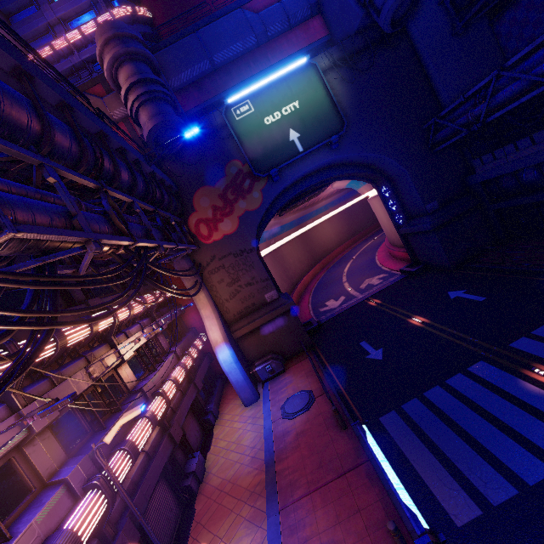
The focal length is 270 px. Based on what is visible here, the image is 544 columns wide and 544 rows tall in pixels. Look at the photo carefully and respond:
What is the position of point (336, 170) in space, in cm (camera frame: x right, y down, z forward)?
(547, -866, 2319)

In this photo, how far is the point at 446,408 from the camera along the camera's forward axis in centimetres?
1023

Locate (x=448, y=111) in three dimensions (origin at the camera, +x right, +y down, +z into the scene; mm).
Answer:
(12381, -11247, 19094)

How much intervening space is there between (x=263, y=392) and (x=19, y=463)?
12.8 metres

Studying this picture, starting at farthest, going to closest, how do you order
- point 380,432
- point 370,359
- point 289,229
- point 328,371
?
point 289,229, point 328,371, point 370,359, point 380,432

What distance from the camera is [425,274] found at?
2314cm

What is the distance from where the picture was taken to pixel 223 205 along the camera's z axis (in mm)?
20391

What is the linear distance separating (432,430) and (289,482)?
18.6ft

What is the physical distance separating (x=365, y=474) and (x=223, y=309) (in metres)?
14.1

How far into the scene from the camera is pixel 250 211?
20.5m

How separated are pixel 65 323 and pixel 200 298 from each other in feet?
44.3

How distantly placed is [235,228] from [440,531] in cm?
1827

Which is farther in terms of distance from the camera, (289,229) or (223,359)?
(289,229)

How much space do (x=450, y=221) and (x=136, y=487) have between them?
24695 millimetres

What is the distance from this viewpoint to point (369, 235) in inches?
2329

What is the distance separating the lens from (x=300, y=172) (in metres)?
20.5

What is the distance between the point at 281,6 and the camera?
21000 millimetres

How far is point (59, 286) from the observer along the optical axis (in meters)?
5.74

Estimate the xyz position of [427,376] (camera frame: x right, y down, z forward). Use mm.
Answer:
(6989, 4704, 12188)

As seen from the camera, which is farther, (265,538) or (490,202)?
(490,202)

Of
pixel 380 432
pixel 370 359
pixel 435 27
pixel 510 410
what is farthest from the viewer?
pixel 435 27

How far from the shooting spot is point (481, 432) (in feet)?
28.8
